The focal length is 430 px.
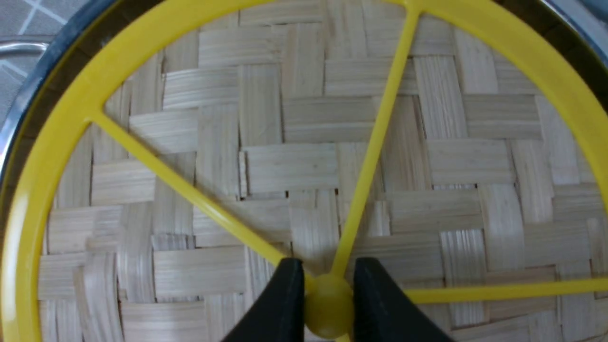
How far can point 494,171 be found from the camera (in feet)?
0.452

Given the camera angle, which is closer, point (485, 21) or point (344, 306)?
point (344, 306)

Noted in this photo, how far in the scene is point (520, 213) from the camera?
0.444ft

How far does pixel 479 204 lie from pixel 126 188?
4.52 inches

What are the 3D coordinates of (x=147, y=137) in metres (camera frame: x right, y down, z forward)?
(-0.057, -0.014, 0.147)

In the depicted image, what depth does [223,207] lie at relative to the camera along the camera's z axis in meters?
0.138

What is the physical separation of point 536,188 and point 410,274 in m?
0.049

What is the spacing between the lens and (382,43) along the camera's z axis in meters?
0.148

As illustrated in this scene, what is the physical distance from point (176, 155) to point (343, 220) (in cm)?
6.0

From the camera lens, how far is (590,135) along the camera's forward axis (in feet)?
0.469

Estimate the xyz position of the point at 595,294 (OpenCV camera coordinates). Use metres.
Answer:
(0.086, 0.035, 0.131)

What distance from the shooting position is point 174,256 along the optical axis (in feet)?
0.452

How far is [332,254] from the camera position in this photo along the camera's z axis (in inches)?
5.17

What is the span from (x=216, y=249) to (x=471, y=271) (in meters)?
0.080

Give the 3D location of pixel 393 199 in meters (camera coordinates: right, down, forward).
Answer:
(0.025, 0.007, 0.136)

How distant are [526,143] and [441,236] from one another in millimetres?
42

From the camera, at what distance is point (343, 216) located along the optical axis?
5.22 inches

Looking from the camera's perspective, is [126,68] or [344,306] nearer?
[344,306]

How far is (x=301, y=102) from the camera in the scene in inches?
5.64
